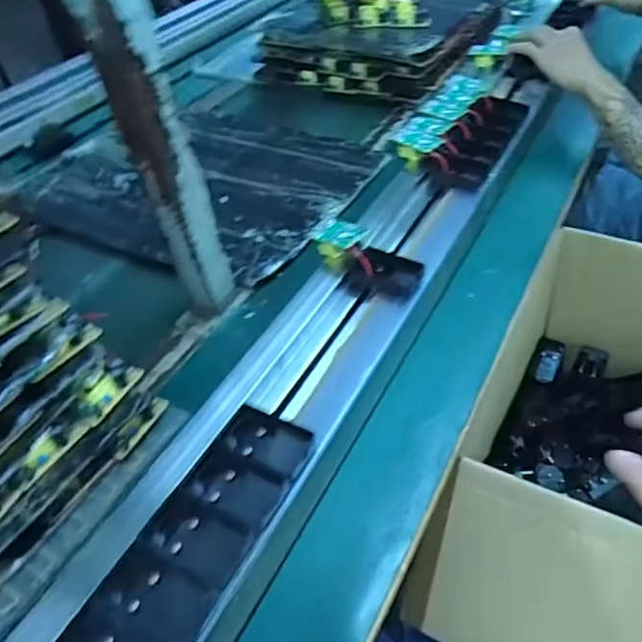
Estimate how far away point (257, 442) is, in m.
0.442
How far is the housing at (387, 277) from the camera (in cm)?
58.2
